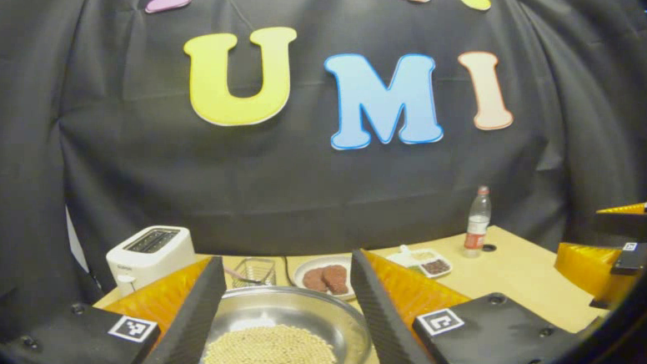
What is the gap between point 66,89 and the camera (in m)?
0.577

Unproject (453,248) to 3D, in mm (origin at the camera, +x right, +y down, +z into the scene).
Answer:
(437, 263, 796)

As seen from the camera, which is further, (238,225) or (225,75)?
(238,225)

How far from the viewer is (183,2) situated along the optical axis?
0.662 m

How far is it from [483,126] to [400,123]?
35.7 centimetres

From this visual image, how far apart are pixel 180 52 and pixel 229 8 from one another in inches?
9.96

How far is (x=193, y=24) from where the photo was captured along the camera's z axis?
678 mm

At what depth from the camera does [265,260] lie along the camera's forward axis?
0.623 metres

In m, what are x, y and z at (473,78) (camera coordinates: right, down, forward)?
(0.596, -0.403, 0.830)

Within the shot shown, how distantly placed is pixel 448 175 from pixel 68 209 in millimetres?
1379

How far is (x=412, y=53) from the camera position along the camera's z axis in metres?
0.802

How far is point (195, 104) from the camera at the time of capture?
2.339ft

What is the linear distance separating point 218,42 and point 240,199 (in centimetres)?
58.3

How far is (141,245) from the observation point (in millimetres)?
480

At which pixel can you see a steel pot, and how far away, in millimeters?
(278, 337), 387 millimeters

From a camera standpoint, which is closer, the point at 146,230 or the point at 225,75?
the point at 146,230

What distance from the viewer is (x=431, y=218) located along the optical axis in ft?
2.900

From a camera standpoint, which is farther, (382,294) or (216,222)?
(216,222)
